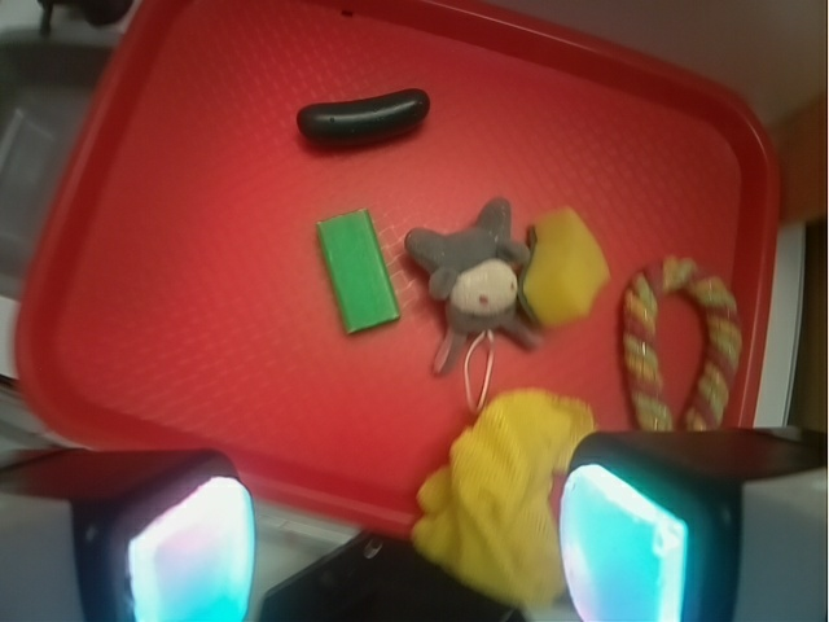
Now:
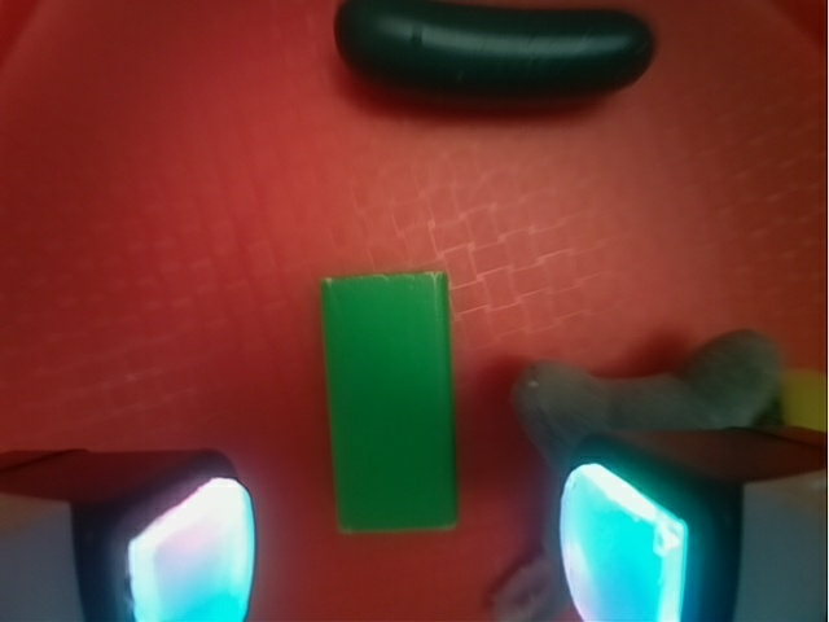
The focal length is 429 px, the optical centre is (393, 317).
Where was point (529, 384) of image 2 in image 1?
[409, 236]
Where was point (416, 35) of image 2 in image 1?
[331, 118]
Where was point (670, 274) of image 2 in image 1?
[470, 192]
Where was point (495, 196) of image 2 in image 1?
[382, 178]
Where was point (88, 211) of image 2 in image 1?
[193, 227]
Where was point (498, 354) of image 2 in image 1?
[402, 244]
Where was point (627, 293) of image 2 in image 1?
[453, 205]
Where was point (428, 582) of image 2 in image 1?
[399, 362]
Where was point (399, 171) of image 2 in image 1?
[337, 177]
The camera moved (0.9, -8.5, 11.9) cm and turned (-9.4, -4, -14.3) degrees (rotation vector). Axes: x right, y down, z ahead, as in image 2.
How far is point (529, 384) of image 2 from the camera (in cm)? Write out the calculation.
In image 1: (409, 236)
Lens distortion: small
Corrected for the turn = (409, 236) rotated by (9.4, 4, 14.3) degrees = (470, 171)
Disparity in y = 171 - 384 = -213 px
Pixels from centre = 171 - 317 = -146 px
Depth = (focal length * move down - pixels from centre * move ahead) / disparity = (429 * (-8.5) - (-146) * 11.9) / (-213) = (-3646.5 - (-1737.4)) / (-213) = -1909.1 / (-213) = 9.0 cm
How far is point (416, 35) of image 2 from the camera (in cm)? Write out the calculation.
In image 1: (331, 118)
Lens distortion: too large to triangulate
Estimated depth ~ 8.9 cm
